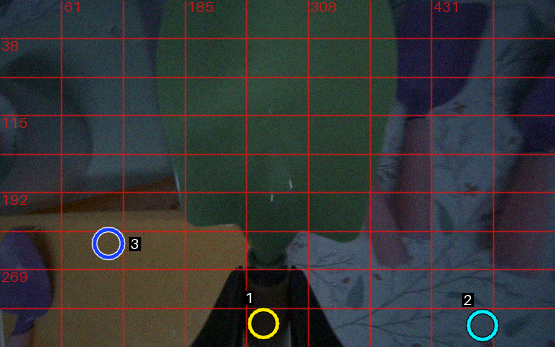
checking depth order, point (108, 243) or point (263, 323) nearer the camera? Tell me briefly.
Point (263, 323), I think.
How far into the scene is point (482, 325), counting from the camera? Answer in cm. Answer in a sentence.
I'd estimate 18.8 cm.
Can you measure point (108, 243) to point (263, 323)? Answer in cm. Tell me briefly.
Roughly 24.4 cm in a straight line.
